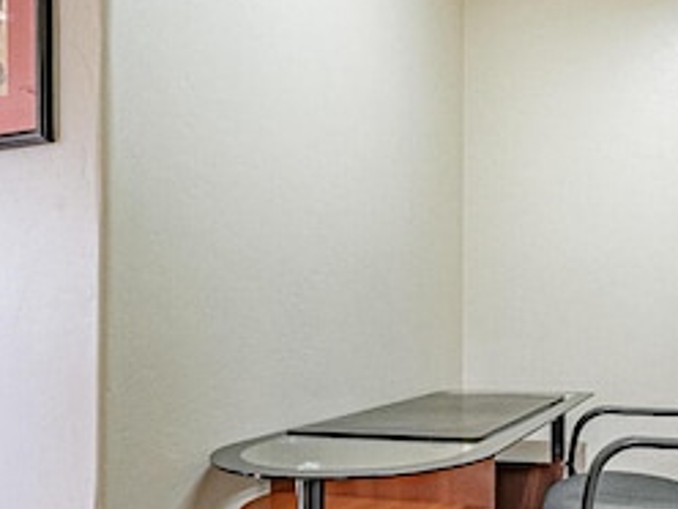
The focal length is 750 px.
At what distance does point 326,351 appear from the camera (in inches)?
81.3

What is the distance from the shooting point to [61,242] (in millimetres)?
1471

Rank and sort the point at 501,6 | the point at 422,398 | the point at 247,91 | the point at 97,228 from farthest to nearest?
the point at 501,6
the point at 422,398
the point at 247,91
the point at 97,228

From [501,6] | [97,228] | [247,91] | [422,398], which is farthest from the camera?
[501,6]

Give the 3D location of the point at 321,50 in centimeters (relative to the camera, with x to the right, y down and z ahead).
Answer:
(-2, -54, 216)

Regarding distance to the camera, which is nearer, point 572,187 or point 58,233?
point 58,233

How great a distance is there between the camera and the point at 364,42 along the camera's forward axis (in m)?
2.40

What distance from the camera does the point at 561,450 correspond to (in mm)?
2238

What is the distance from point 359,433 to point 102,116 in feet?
2.72

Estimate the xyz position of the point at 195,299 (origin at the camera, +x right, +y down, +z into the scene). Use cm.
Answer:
(-27, 10, 163)

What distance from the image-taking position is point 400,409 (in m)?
2.23

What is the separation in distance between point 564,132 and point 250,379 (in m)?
1.77

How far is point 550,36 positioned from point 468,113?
0.44 metres

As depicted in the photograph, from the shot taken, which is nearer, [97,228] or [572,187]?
[97,228]

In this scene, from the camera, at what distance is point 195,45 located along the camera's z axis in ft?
5.53

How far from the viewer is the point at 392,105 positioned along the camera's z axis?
2548 mm

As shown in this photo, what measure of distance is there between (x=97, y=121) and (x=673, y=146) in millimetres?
2085

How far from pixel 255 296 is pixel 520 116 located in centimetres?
167

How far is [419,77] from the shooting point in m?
2.76

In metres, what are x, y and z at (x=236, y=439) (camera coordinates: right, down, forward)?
(-0.21, 0.41, 1.70)

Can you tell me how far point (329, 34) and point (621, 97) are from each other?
1.26 meters

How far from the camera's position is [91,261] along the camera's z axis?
143 cm
